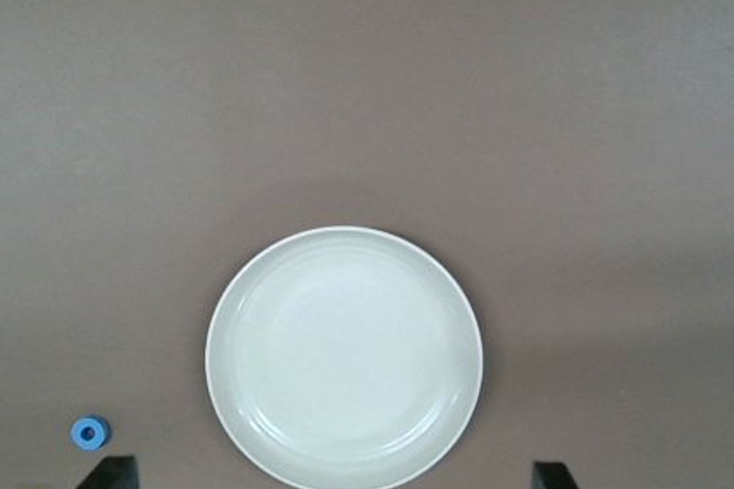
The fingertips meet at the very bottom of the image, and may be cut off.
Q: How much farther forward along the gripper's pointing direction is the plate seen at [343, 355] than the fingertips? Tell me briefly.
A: Roughly 327 millimeters ahead of the tips.
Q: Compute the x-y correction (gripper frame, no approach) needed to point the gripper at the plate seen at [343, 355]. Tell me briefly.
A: Shift 17 millimeters left and 69 millimeters down.
